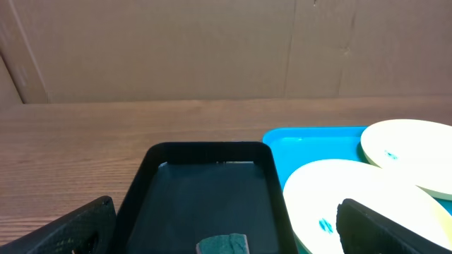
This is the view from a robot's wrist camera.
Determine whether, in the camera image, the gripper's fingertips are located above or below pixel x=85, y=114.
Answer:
Below.
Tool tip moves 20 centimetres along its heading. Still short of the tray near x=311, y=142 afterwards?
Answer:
Yes.
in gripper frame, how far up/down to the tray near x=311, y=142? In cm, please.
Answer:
14 centimetres down.
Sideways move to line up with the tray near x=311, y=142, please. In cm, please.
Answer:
16 centimetres right.
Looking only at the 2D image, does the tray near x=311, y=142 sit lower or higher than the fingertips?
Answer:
Higher.
